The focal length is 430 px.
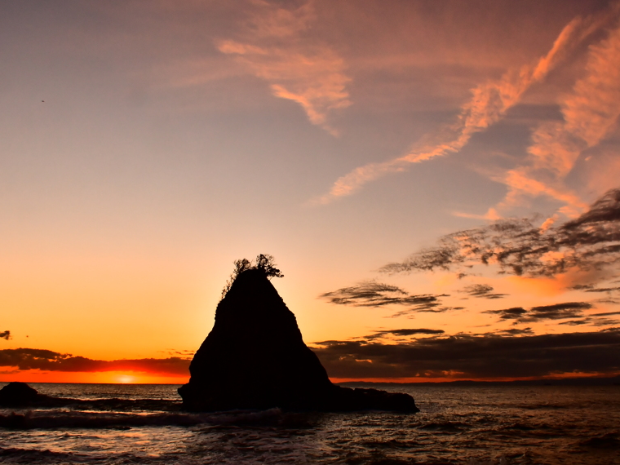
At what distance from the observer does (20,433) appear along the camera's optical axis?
27369mm

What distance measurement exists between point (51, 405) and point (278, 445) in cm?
3966

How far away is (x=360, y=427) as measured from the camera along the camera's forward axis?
30782 mm

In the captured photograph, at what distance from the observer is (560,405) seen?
61566 mm

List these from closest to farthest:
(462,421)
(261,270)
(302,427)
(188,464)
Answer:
(188,464), (302,427), (462,421), (261,270)

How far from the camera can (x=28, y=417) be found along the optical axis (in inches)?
1242

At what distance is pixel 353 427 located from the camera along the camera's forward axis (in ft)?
99.0

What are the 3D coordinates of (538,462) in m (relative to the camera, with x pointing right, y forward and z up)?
(9.75, 17.74, -9.84)

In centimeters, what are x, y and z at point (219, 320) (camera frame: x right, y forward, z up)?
(-940, 4649, -940)

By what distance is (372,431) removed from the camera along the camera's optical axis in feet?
93.2

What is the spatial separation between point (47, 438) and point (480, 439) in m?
24.7

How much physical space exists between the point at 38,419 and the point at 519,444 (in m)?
31.8

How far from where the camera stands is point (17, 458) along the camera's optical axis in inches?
720

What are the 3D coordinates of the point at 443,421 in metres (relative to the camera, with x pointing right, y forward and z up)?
(11.48, 36.23, -16.23)

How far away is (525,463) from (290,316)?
32.6m

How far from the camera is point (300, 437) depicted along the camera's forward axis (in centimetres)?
2500

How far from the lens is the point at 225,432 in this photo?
27159mm

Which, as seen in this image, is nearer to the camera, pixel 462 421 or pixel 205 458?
pixel 205 458

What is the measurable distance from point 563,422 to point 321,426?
69.0ft

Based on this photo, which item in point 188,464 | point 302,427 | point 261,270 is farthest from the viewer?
point 261,270

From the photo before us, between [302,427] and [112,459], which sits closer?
[112,459]

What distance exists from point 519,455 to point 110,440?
2119 centimetres
